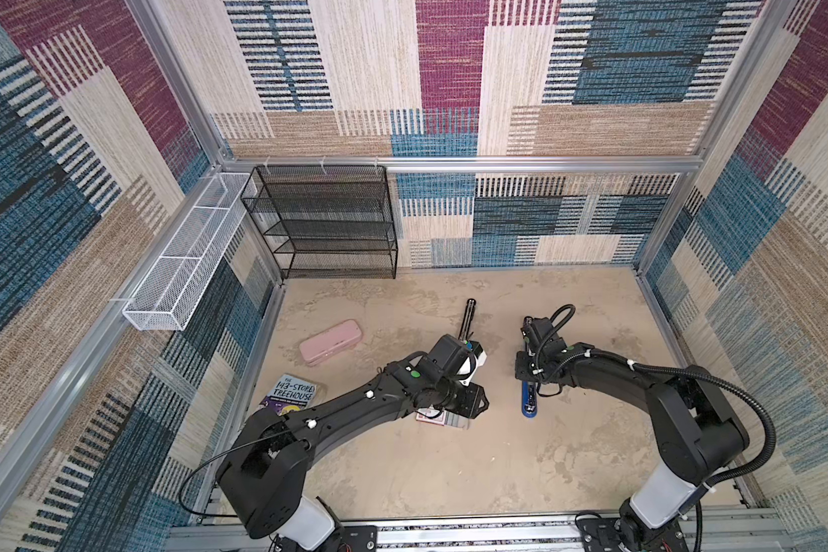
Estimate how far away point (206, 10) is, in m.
0.73
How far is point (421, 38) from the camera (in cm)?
76.8
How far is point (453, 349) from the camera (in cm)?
64.9
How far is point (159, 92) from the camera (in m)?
0.77
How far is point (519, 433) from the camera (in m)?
0.90
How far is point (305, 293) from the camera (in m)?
1.20
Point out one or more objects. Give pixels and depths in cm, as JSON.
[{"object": "black stapler", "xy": [470, 304], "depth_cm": 111.9}, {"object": "purple paperback book", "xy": [289, 393], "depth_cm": 93.5}, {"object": "white wire basket", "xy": [167, 294], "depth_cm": 71.8}, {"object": "black mesh shelf rack", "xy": [318, 221], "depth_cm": 112.5}, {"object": "pink pencil case", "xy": [314, 348], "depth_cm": 101.8}]
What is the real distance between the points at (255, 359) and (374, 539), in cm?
59.4
